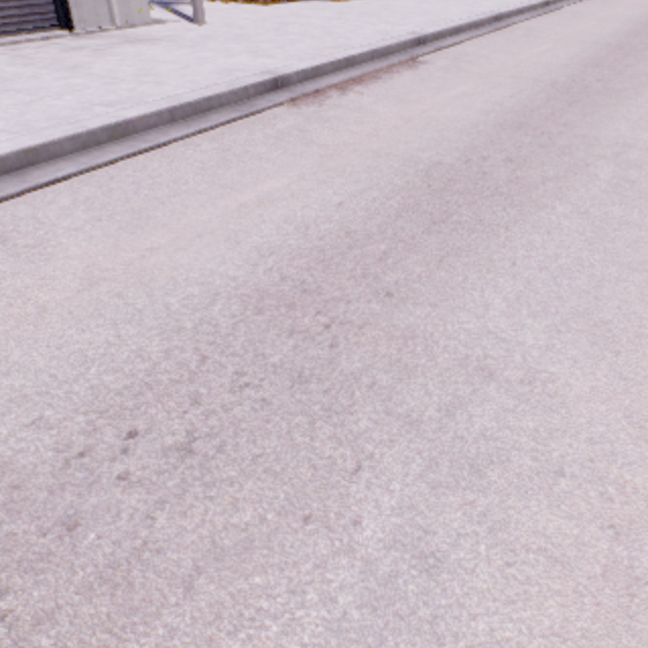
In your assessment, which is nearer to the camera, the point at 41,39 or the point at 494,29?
the point at 41,39

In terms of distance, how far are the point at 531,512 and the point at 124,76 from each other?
8.82 m

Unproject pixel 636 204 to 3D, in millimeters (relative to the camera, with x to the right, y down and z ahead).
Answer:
(2872, -1103, 5545)

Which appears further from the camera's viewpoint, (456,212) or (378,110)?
(378,110)

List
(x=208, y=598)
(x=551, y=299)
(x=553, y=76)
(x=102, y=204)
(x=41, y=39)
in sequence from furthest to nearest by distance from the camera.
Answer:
(x=41, y=39) → (x=553, y=76) → (x=102, y=204) → (x=551, y=299) → (x=208, y=598)

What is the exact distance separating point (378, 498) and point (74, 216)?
406 cm

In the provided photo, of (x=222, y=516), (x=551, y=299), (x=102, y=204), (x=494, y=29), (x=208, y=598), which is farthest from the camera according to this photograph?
(x=494, y=29)

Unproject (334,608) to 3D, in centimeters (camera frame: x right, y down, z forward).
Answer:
(5, 102, 241)

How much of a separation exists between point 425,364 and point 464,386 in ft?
0.95

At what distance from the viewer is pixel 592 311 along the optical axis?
4.01 m

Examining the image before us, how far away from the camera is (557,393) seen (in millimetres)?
3339

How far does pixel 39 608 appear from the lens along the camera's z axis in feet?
8.35

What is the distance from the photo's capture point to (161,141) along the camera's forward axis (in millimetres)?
7414

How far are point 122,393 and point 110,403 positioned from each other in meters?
0.09

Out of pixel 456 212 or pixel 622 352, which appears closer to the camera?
pixel 622 352

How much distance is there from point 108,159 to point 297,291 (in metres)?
3.45

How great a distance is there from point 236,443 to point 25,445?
972 mm

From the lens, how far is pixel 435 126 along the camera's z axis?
7935 millimetres

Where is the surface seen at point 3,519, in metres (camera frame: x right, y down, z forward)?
(-1.28, 0.79, 2.93)

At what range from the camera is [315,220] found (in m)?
5.50

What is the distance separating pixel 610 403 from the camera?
3235 mm

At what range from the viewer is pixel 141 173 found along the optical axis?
667cm

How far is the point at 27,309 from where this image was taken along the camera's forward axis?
14.5ft
